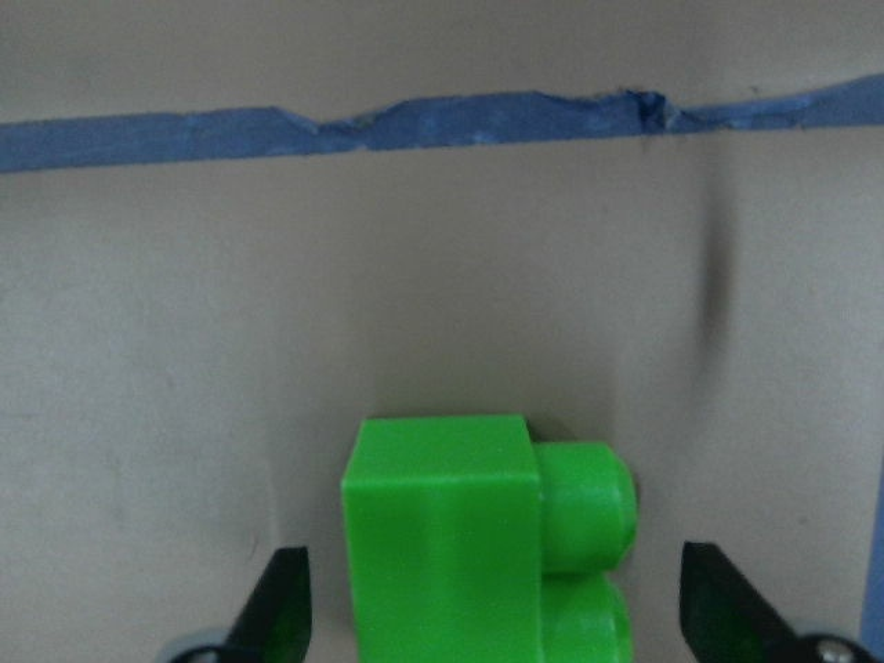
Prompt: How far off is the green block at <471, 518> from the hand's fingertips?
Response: 1.7 in

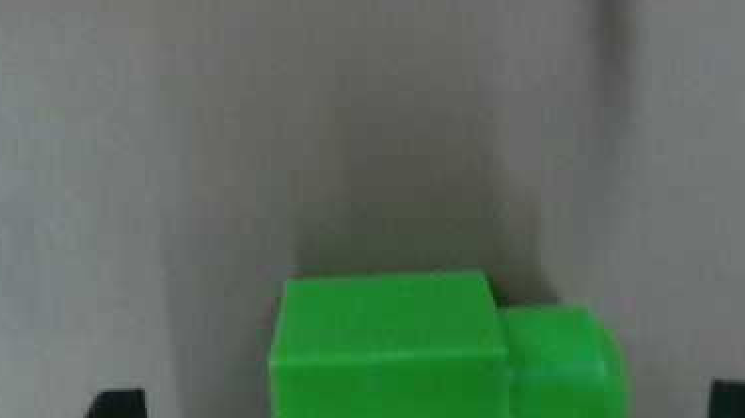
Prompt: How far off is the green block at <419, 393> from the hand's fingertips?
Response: 0.7 in

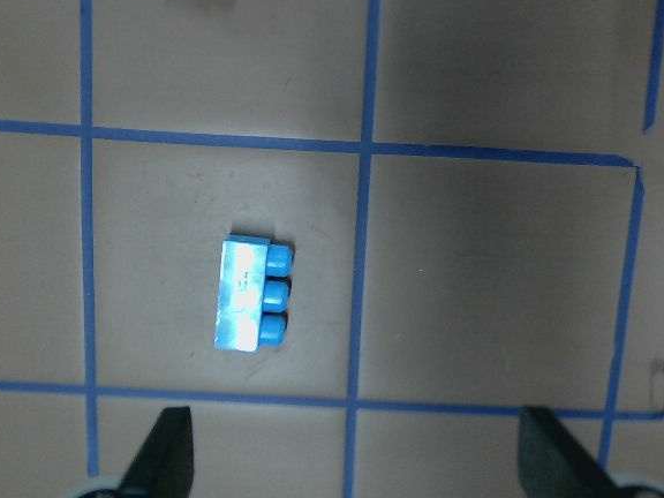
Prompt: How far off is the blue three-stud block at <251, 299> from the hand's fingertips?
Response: 11.7 in

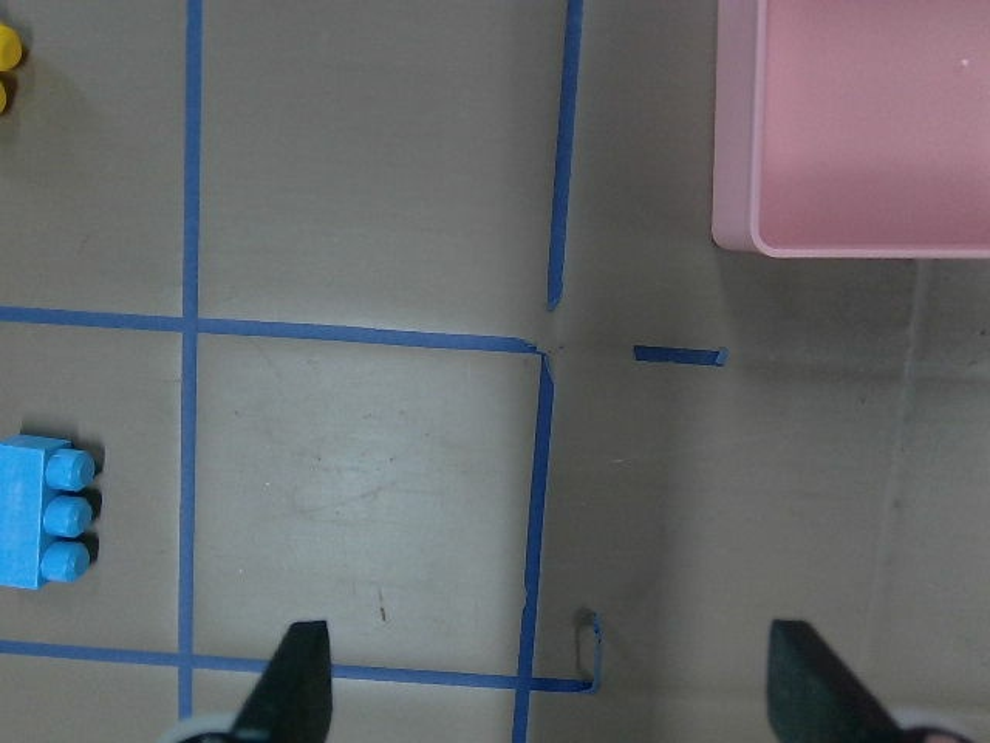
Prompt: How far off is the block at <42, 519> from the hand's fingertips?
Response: 17.3 in

